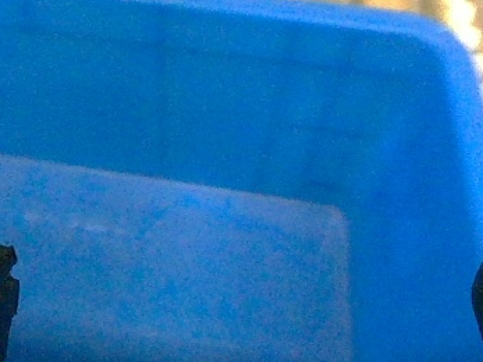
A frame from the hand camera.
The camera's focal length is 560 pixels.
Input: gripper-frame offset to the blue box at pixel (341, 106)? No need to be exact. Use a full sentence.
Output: Move 66 mm to the right, 57 mm down and 193 mm forward.
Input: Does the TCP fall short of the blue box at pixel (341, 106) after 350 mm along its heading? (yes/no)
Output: no
